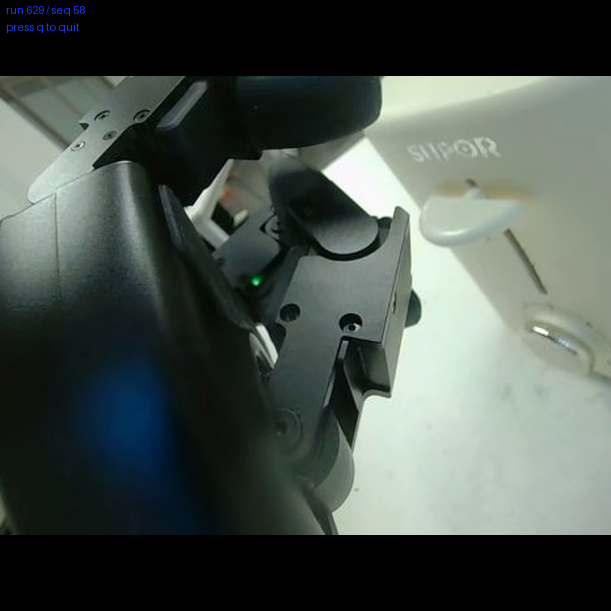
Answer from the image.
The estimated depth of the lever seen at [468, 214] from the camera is 0.14 m.
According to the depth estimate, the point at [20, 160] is 2.18 m from the camera.
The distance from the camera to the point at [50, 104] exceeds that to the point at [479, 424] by 2.67 m.
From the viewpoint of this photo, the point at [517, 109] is 0.11 m away.
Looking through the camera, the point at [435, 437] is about 0.26 m away.
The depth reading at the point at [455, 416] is 0.26 m.
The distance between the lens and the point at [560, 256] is 0.14 m.
